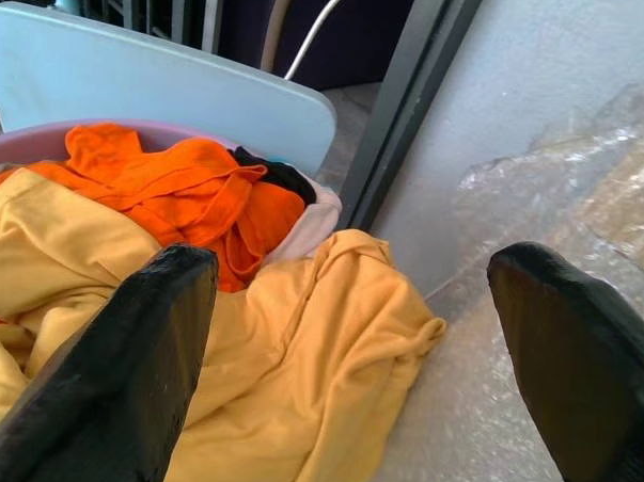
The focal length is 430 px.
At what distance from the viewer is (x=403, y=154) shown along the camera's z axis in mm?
868

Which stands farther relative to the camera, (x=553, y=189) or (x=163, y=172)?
(x=163, y=172)

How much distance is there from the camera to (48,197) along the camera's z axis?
0.27 metres

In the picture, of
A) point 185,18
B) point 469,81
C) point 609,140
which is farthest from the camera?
point 185,18

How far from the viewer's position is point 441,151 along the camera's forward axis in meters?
0.81

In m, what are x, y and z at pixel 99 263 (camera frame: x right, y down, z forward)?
(-0.131, 0.013, 0.251)

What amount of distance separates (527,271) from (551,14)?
679mm

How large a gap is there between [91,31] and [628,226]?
0.48 metres

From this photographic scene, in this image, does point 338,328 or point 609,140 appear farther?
point 338,328

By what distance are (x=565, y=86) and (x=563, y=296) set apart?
2.223 ft

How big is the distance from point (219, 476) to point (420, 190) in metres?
0.75

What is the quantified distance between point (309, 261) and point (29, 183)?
0.19 meters

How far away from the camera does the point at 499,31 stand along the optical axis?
2.173 feet

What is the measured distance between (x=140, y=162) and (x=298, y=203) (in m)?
0.15

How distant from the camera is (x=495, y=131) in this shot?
72.4cm

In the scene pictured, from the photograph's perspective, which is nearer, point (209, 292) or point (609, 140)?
point (209, 292)

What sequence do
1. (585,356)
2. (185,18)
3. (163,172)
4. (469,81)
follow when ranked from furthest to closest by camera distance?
(185,18) → (469,81) → (163,172) → (585,356)

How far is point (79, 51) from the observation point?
42.7 centimetres

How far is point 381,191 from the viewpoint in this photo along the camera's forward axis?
0.93m

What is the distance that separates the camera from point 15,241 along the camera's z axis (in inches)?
9.53

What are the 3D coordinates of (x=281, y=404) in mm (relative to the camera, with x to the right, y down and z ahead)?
(-21, 85, 223)

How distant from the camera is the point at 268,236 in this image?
342 mm

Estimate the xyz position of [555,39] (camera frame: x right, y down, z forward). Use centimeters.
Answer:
(34.0, -29.3, 61.2)
